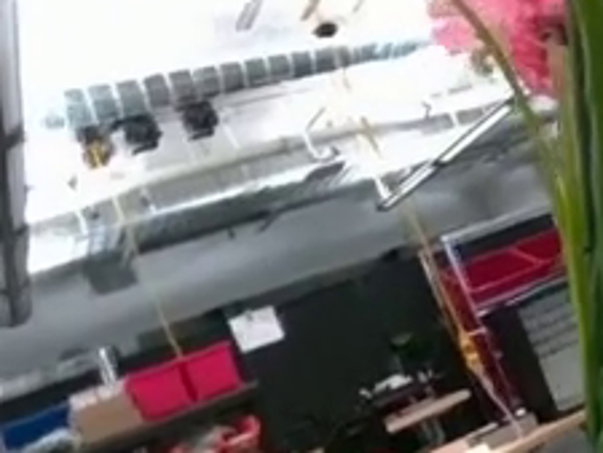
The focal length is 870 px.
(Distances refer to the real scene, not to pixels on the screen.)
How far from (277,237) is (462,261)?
1.108 meters

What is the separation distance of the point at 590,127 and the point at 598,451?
3.6 centimetres

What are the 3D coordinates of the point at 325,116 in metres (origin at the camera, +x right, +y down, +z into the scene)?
(0.161, -0.618, 5.105)

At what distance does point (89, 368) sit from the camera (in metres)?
4.849

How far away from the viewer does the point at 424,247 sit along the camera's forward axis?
17.292ft

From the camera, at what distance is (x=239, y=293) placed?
5.222 metres

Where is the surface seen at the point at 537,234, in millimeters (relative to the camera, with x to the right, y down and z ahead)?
(1480, 39, 5325)

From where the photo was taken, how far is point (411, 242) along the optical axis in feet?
17.624

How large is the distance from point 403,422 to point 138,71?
7.185 feet

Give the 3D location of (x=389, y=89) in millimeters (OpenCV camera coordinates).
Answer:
(523, -782, 5090)

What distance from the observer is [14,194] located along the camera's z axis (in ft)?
12.671

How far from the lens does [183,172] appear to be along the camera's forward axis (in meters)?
5.030

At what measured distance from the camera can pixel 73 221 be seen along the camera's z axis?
16.585ft

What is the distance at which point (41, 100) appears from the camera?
14.070 feet

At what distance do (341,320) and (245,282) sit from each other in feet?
1.948

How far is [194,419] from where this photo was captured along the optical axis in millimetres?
2332
